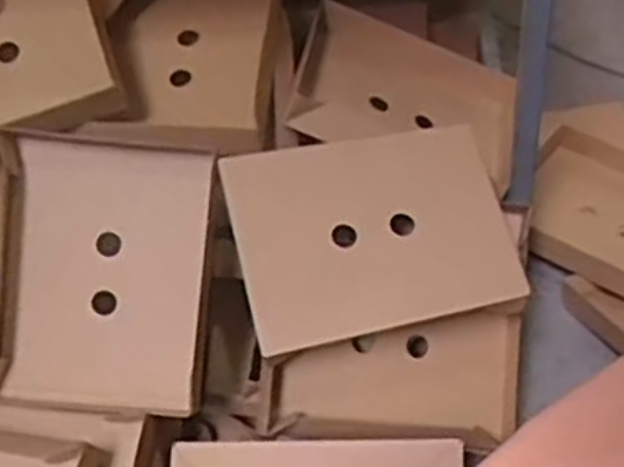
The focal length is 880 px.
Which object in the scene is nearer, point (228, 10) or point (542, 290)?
point (228, 10)

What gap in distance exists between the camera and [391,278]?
1022 mm

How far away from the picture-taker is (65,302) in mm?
1099

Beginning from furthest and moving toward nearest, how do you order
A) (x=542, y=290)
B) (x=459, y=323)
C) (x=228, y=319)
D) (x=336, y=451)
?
(x=542, y=290) → (x=228, y=319) → (x=459, y=323) → (x=336, y=451)

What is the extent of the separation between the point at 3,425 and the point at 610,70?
52.44 inches

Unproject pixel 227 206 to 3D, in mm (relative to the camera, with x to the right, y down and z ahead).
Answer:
(-97, -30, 1049)

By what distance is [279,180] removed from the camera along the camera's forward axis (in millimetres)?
1051

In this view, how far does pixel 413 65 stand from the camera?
134.0cm

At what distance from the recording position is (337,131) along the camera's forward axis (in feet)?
3.889

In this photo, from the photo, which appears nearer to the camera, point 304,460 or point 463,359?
point 304,460

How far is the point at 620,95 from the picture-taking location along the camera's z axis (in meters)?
1.720

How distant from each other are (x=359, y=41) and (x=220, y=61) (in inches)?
9.33

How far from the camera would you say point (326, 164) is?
1071 mm

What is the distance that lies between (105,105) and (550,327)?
0.706 metres

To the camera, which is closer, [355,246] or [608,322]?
[355,246]

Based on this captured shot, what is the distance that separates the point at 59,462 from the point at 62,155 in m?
0.357

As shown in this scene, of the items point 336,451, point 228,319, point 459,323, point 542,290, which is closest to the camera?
point 336,451

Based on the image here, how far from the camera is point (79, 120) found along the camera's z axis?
1094mm

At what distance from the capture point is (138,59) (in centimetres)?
120.8

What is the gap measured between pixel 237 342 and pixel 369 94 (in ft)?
1.384

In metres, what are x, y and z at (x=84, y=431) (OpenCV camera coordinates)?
(-0.265, 0.234, 1.056)

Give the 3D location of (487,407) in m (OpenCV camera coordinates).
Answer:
(0.224, 0.223, 1.098)

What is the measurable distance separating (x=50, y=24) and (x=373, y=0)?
0.468 meters
